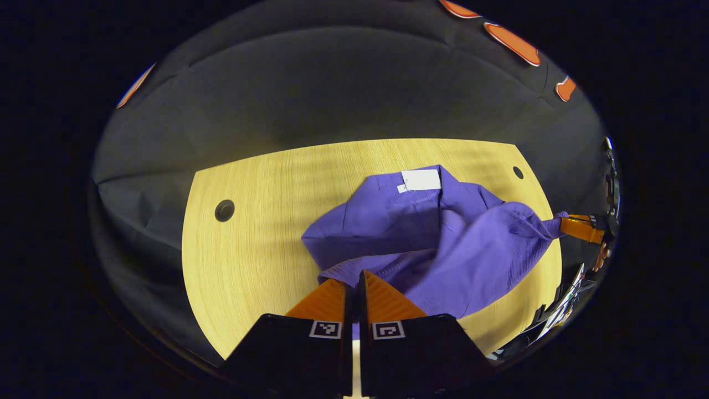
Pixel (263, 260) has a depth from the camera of 0.305 m.
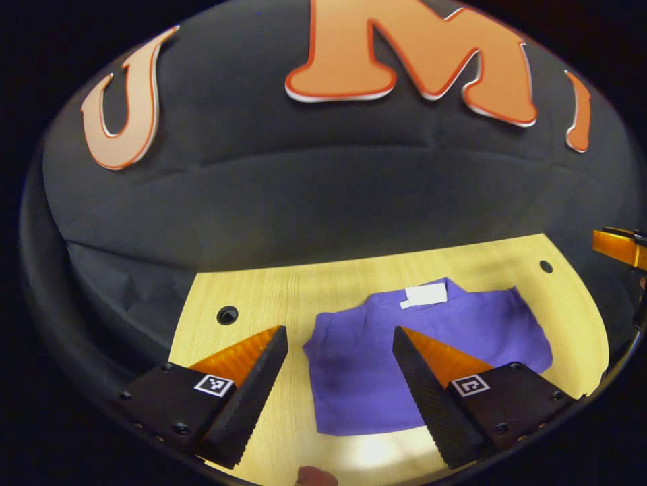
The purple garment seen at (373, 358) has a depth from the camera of 0.335 m.
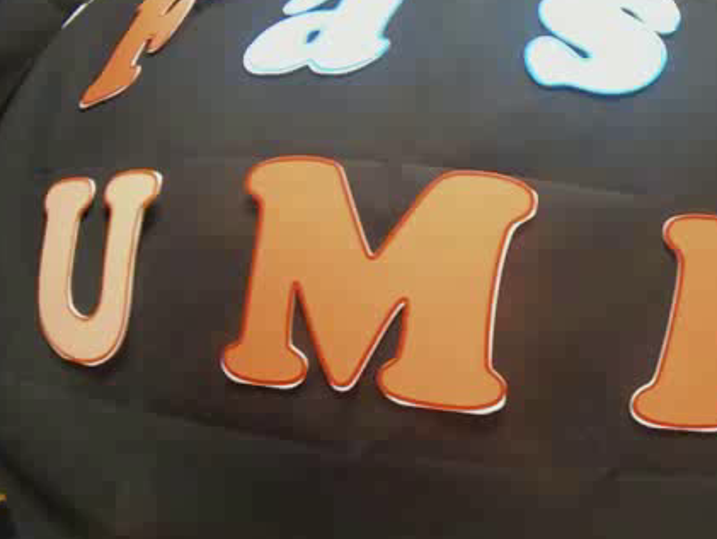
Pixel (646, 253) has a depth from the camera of 0.538 m.
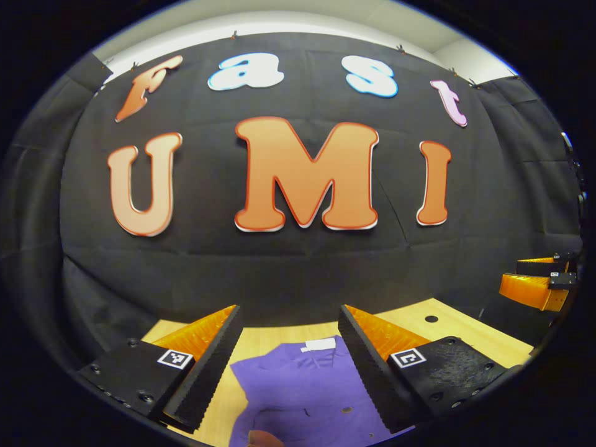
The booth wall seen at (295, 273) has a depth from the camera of 0.554 m.
